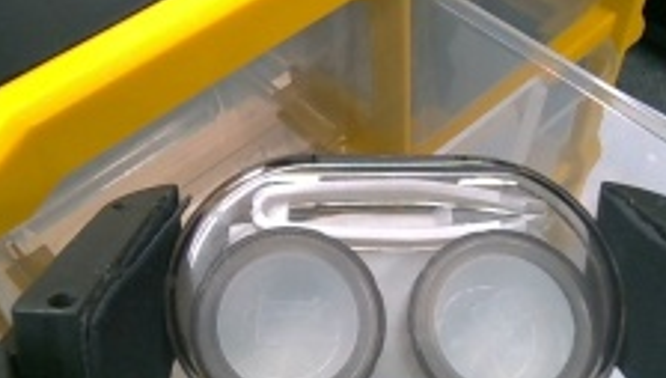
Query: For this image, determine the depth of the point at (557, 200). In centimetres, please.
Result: 8.4 centimetres from the camera.
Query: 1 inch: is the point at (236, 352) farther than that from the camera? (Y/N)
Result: Y.
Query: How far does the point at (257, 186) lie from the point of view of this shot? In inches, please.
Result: Estimated at 3.2 inches.
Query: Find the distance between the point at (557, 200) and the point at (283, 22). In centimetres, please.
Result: Looks like 7.9 centimetres.
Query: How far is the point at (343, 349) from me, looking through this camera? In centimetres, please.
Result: Close to 7.3 centimetres.
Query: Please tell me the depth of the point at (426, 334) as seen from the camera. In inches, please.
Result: Close to 2.9 inches.
